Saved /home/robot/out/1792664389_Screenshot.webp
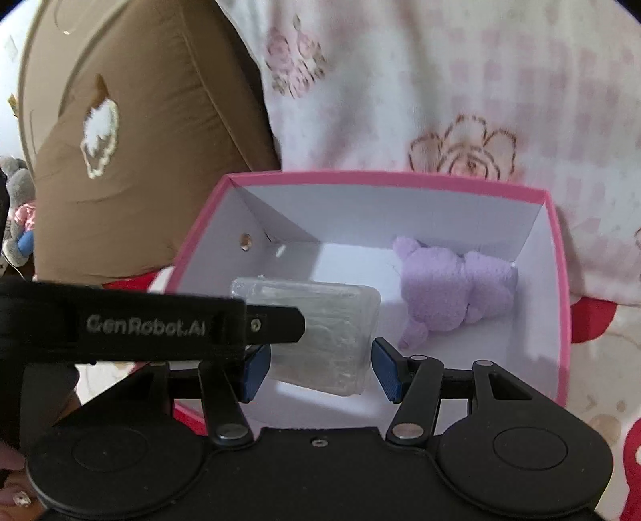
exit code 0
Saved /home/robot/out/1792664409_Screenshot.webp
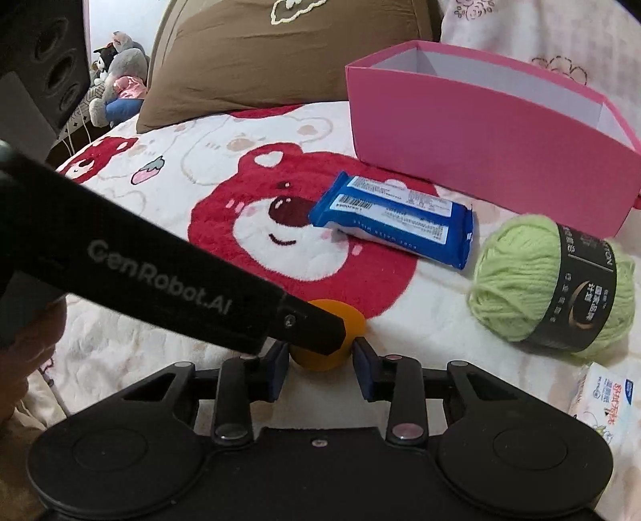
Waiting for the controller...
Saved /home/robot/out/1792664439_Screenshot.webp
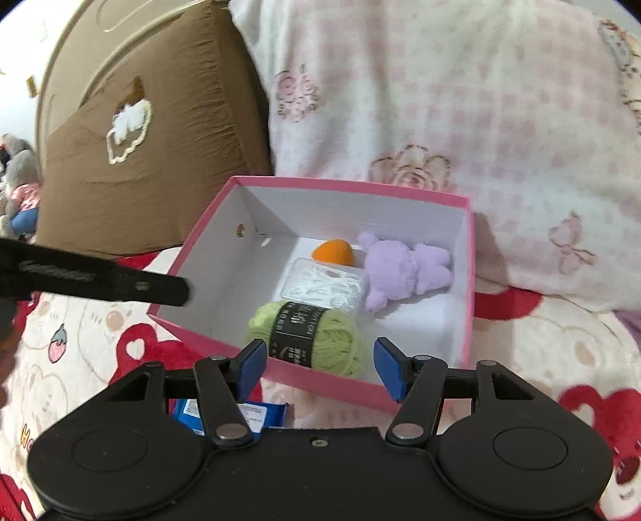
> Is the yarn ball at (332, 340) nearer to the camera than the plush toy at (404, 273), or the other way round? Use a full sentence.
The plush toy at (404, 273) and the yarn ball at (332, 340) differ in depth, and the closer of them is the yarn ball.
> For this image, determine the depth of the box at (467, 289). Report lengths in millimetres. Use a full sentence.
From the lens, the box at (467, 289) is about 227 mm away.
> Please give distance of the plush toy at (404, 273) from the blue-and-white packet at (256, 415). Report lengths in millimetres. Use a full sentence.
Between the plush toy at (404, 273) and the blue-and-white packet at (256, 415), the distance is 220 mm.
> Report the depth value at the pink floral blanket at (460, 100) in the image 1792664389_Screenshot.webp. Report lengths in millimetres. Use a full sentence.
The pink floral blanket at (460, 100) in the image 1792664389_Screenshot.webp sits 177 mm from the camera.
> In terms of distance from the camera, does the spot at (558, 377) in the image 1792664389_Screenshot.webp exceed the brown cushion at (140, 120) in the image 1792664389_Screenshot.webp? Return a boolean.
false
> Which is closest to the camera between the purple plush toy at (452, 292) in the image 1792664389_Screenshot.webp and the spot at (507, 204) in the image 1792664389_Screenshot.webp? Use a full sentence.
Between the purple plush toy at (452, 292) in the image 1792664389_Screenshot.webp and the spot at (507, 204) in the image 1792664389_Screenshot.webp, the one more in the foreground is the spot at (507, 204) in the image 1792664389_Screenshot.webp.
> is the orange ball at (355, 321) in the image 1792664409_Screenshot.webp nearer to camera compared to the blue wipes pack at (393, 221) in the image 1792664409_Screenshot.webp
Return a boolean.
true
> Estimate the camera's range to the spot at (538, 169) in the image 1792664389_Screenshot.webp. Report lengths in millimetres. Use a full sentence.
The depth of the spot at (538, 169) in the image 1792664389_Screenshot.webp is 180 mm.
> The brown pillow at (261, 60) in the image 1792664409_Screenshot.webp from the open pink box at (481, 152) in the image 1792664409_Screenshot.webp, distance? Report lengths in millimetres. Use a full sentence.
As the crow flies, the brown pillow at (261, 60) in the image 1792664409_Screenshot.webp to the open pink box at (481, 152) in the image 1792664409_Screenshot.webp is 409 mm.
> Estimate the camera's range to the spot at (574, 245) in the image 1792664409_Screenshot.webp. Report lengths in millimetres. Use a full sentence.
Seen from the camera, the spot at (574, 245) in the image 1792664409_Screenshot.webp lies at a depth of 114 mm.
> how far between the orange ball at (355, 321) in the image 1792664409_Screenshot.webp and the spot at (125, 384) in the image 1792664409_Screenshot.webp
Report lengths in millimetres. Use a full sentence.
Going straight from the orange ball at (355, 321) in the image 1792664409_Screenshot.webp to the spot at (125, 384) in the image 1792664409_Screenshot.webp covers 155 mm.
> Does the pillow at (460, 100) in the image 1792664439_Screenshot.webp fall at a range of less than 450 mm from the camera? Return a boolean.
true
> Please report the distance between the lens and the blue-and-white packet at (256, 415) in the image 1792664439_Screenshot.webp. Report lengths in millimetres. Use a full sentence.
The blue-and-white packet at (256, 415) in the image 1792664439_Screenshot.webp sits 279 mm from the camera.
